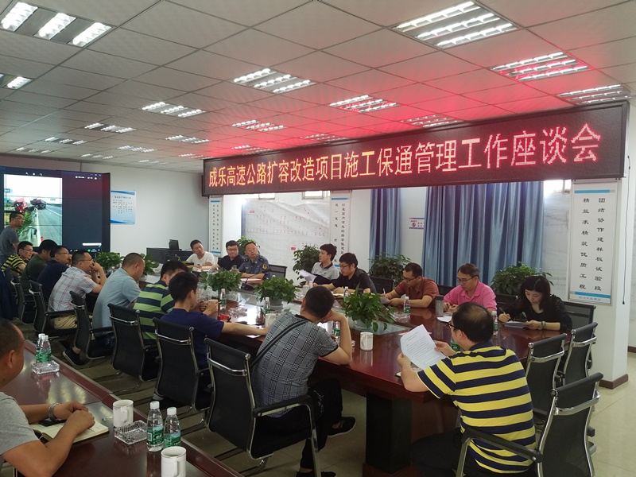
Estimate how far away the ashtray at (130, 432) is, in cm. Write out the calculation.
Edge pixels: (114, 436), (146, 426)
Real span ≈ 13.4 cm
Span in pixels = √((146 - 114)² + (436 - 426)²) = 34 px
Focal length ≈ 480 px
Distance = focal length × real span / span in pixels = 480 × 13.4 / 34 = 189.2 cm
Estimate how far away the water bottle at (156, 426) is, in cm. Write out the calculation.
Edge pixels: (155, 400), (155, 452)
Real span ≈ 20.3 cm
Span in pixels = 452 - 400 = 52 px
Distance = focal length × real span / span in pixels = 480 × 20.3 / 52 = 187.4 cm
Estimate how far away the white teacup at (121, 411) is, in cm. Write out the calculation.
Edge pixels: (123, 399), (123, 426)
Real span ≈ 11.7 cm
Span in pixels = 426 - 399 = 27 px
Distance = focal length × real span / span in pixels = 480 × 11.7 / 27 = 208.0 cm
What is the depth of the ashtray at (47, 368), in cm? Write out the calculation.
Edge pixels: (31, 369), (59, 366)
Real span ≈ 16.0 cm
Span in pixels = √((59 - 31)² + (369 - 366)²) = 28 px
Distance = focal length × real span / span in pixels = 480 × 16.0 / 28 = 274.3 cm
